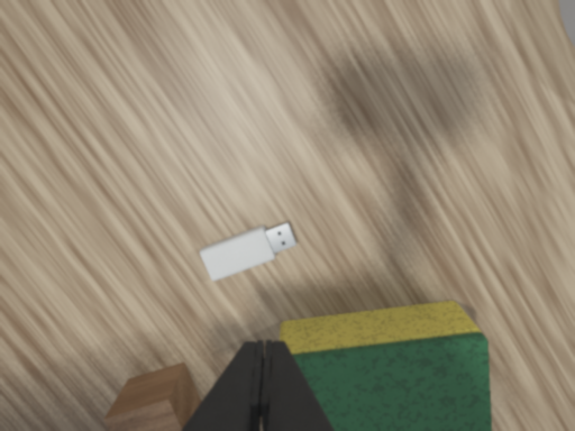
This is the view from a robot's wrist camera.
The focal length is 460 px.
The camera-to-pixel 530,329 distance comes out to 23.9 cm.
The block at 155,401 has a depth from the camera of 21.6 cm.
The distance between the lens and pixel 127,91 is 21.3 cm.
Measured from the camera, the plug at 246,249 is 22.1 cm away.
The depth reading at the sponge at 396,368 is 20.0 cm.
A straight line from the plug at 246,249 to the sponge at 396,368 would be 8.7 cm long.
